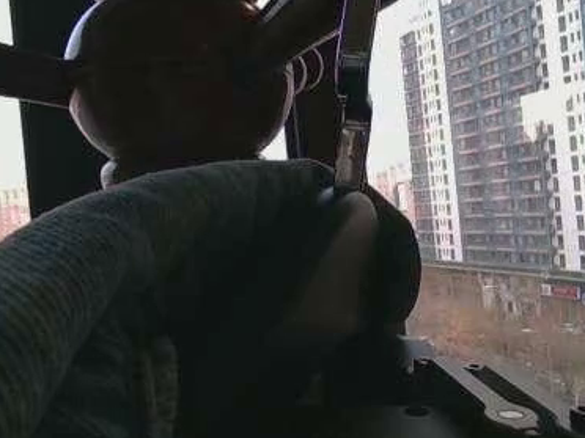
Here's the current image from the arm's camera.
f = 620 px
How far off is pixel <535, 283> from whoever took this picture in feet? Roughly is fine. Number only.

5

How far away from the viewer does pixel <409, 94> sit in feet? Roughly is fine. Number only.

5

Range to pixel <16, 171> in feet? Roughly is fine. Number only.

4

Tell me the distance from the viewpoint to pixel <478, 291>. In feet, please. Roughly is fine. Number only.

5

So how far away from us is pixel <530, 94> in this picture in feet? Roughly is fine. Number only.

5

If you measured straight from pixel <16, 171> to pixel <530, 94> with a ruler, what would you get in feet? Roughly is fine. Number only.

4

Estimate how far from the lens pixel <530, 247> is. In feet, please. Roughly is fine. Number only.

5

